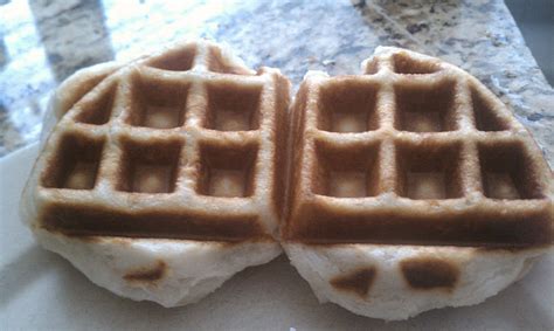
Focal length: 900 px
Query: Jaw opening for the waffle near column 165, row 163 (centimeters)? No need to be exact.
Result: 10
